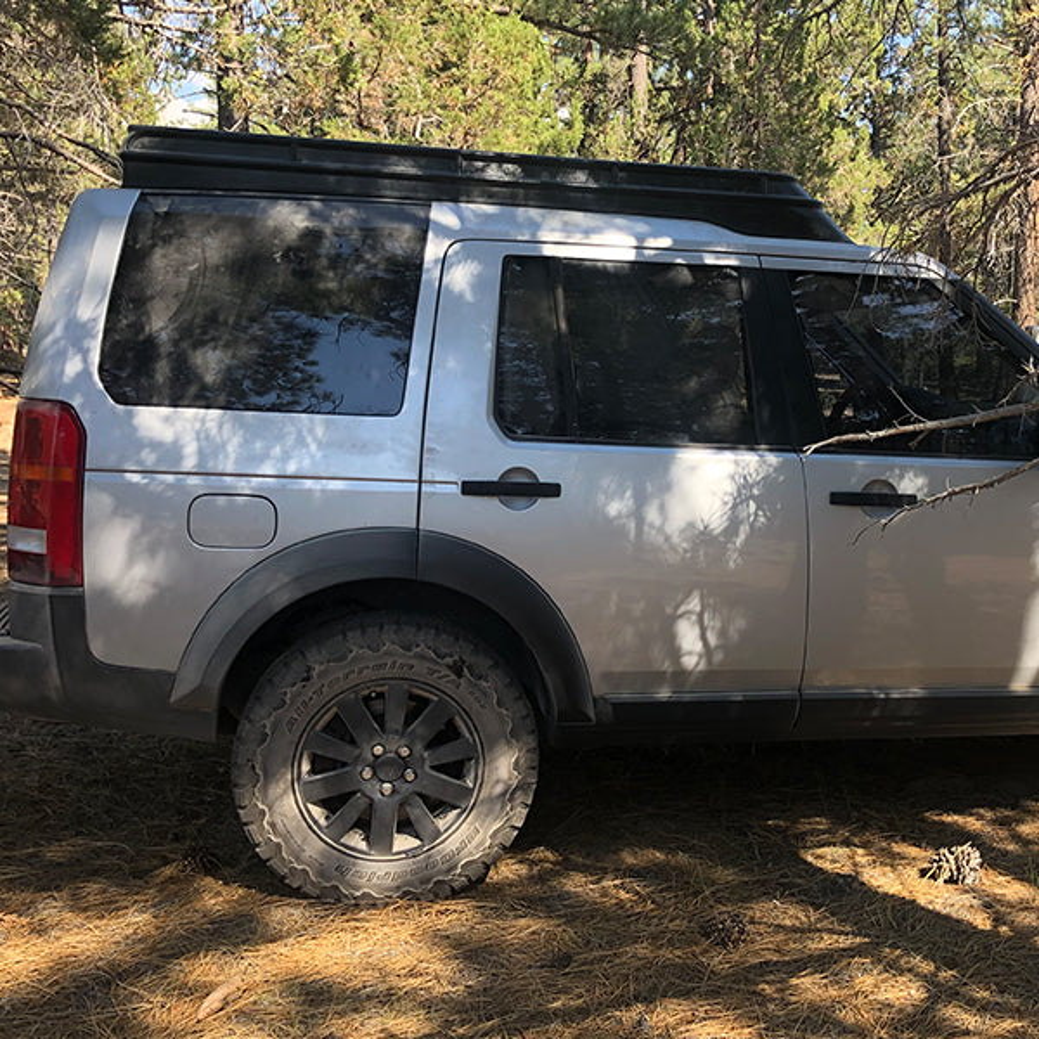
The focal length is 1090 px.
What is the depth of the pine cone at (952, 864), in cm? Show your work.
Opposite edges: (921, 870), (981, 870)
Physical span ≈ 18.2 cm
Span in the image = 981 - 921 = 60 px
Distance from the camera = focal length · physical span / span in the image = 1090 · 18.2 / 60 = 330.6 cm
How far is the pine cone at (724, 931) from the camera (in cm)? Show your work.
Opposite edges: (699, 930), (748, 930)
Physical span ≈ 13.3 cm
Span in the image = 748 - 699 = 49 px
Distance from the camera = focal length · physical span / span in the image = 1090 · 13.3 / 49 = 295.9 cm
